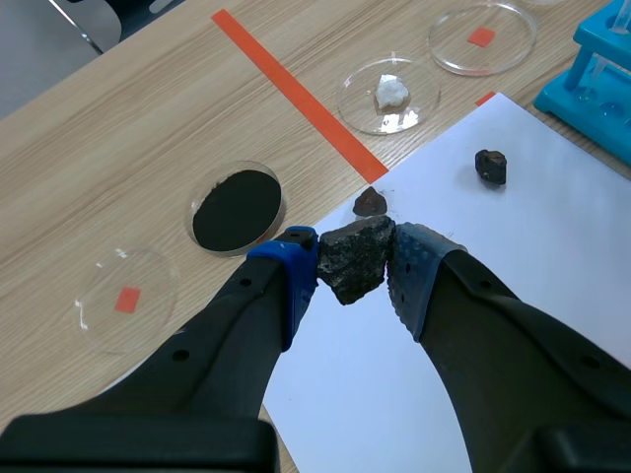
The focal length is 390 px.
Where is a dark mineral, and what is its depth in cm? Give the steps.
Position in the image: (353, 255)
Opposite edges: (317, 275), (392, 248)
Size in the image = sqrt((392 - 317)**2 + (275 - 248)**2) = 80 px
True size ~ 2.7 cm
Depth = focal length * true size / size in the image = 390 * 2.7 / 80 = 13.2 cm
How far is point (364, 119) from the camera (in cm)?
34.8
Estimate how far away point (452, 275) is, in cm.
10.3
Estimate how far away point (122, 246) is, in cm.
34.9
